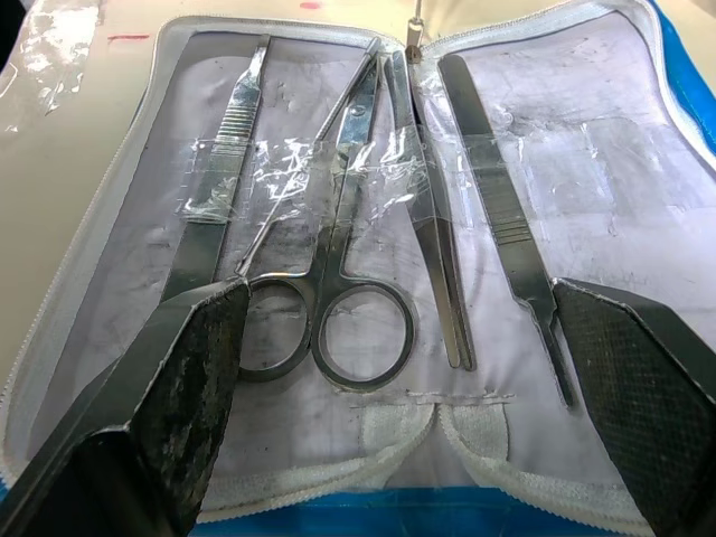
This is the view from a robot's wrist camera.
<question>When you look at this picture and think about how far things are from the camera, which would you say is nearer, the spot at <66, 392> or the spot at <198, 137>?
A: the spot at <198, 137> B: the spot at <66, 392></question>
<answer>B</answer>
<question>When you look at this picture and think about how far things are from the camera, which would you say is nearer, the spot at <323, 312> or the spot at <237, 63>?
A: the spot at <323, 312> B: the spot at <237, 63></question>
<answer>A</answer>
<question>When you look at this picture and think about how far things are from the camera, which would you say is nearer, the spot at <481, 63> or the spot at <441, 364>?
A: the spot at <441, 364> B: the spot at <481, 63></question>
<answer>A</answer>
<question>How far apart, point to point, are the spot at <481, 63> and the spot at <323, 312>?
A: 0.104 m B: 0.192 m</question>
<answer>A</answer>
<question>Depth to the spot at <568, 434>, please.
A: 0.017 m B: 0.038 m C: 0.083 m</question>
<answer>C</answer>
